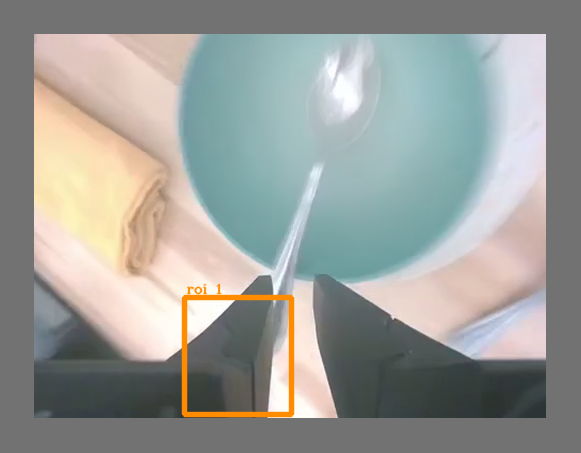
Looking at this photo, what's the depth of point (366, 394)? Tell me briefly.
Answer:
Around 0.067 m.
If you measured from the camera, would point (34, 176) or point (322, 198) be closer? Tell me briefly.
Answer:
Looks like point (322, 198).
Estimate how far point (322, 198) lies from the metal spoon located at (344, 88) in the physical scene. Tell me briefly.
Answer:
Estimated: 0.062 m.
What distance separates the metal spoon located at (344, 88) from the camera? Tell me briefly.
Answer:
It's 0.195 m away.
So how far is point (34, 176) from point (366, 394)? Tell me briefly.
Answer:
They're about 0.340 m apart.
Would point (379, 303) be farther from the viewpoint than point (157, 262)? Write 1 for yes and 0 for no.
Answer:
0
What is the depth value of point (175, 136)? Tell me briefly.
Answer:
Looks like 0.259 m.
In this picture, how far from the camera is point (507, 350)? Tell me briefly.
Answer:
Maybe 0.242 m.
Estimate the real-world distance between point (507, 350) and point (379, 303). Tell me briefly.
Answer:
It comes to 0.085 m.
